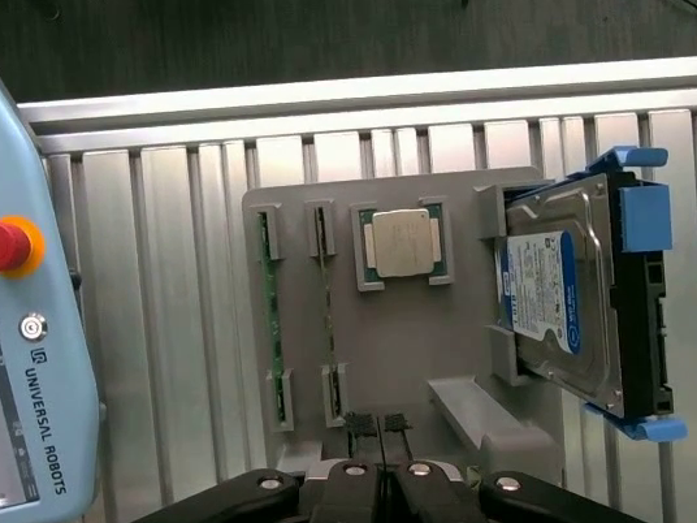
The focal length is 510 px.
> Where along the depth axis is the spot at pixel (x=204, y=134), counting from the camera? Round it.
Estimated at 0.35 meters.
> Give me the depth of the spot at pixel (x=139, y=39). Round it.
1.19 meters, roughly.
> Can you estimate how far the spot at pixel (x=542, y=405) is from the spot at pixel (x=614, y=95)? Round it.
roughly 0.23 meters
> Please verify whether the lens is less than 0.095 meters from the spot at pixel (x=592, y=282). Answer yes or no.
No.
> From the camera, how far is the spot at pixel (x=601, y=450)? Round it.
About 0.36 meters.
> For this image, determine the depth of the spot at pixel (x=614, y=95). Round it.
Estimated at 0.36 meters.
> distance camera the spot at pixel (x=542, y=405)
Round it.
I'd estimate 0.36 meters.
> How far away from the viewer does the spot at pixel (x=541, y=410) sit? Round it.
Approximately 0.36 meters.
